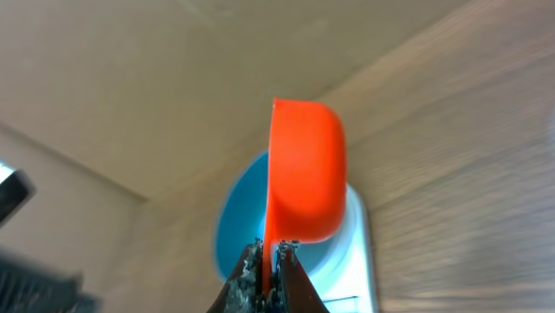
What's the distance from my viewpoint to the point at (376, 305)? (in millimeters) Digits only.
292
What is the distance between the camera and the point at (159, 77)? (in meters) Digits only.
0.587
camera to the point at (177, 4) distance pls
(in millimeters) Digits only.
470
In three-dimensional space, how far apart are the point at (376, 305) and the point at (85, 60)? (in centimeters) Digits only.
62.7
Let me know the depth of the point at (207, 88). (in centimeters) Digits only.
59.7
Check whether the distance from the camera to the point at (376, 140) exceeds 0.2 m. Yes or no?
yes
